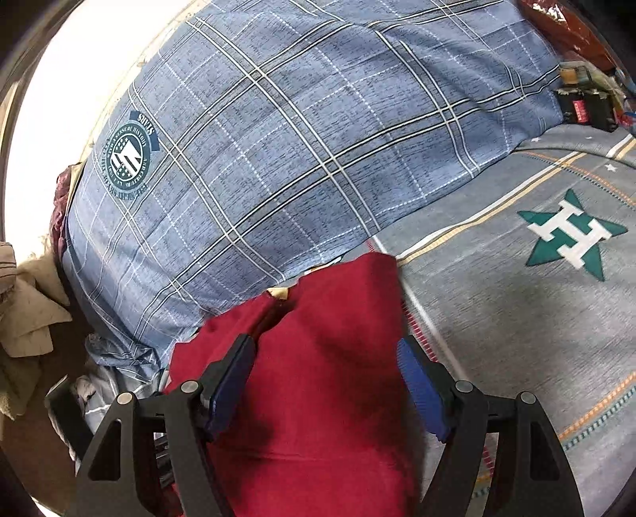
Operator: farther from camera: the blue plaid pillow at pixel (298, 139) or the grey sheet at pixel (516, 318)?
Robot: blue plaid pillow
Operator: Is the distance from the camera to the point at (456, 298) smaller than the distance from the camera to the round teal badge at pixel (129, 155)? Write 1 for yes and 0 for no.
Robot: 1
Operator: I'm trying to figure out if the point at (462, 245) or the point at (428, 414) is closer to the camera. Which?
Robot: point at (428, 414)
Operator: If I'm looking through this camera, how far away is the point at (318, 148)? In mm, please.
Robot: 243
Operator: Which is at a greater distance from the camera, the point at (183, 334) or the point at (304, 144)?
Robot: point at (183, 334)
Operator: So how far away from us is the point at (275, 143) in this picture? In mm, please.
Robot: 247
